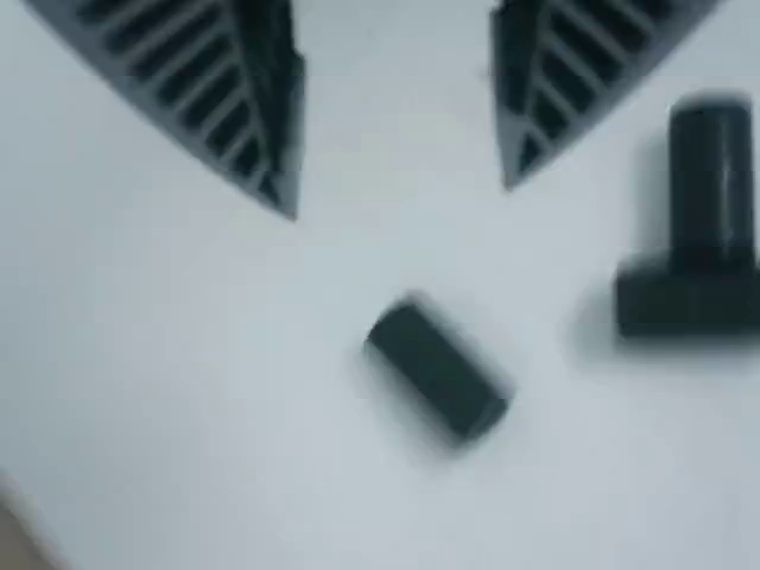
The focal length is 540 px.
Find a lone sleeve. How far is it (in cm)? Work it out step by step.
Location: (438, 372)
Endpoints: (415, 391), (462, 349)
Apparent size = √((462 − 415)² + (391 − 349)²) = 63 px
Actual size ≈ 2.9 cm
Depth = focal length × actual size ÷ apparent size = 540 × 2.9 ÷ 63 = 24.9 cm
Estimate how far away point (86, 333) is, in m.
0.257
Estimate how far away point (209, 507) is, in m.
0.276
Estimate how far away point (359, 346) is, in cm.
27.4
